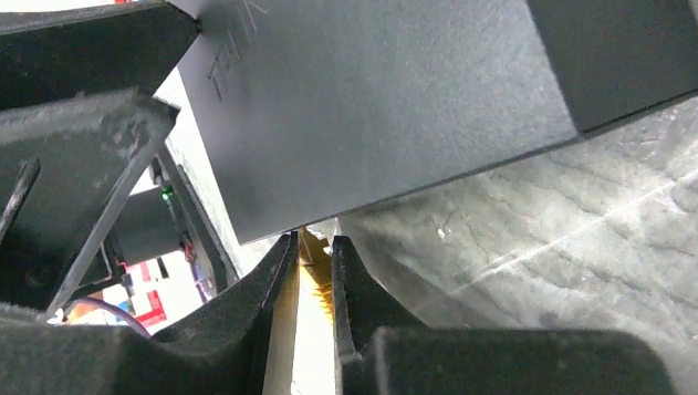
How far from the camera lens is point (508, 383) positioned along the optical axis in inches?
1.24

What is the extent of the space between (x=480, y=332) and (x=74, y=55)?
0.154 m

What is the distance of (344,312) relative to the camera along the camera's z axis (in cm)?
8.6

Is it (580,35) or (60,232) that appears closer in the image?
(580,35)

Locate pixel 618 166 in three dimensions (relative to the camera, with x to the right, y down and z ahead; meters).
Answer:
(0.038, -0.004, 0.069)

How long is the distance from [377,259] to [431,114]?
88 mm

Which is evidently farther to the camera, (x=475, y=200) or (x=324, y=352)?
(x=324, y=352)

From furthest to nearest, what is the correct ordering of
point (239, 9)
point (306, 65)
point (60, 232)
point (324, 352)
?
point (324, 352) → point (60, 232) → point (239, 9) → point (306, 65)

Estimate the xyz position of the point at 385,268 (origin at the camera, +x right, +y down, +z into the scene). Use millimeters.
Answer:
(10, 21, 141)

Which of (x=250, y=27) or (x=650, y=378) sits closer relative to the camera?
(x=650, y=378)

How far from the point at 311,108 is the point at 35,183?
8.2 centimetres

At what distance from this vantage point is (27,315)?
0.461 ft

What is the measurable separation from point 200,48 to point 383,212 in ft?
0.256

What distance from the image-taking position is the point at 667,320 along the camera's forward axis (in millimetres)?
70

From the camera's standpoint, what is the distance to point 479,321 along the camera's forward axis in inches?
4.32

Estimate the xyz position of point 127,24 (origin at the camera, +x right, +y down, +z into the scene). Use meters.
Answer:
(-0.066, -0.051, 0.139)

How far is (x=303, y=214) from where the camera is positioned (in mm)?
114

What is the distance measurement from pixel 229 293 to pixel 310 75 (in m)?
0.045

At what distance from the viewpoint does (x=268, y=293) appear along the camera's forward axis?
3.73 inches

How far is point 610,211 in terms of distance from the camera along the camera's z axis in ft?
0.238

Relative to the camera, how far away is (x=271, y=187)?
0.417 feet

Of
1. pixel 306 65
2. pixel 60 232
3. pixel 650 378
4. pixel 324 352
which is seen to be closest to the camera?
pixel 650 378

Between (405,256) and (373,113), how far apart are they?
0.064 m
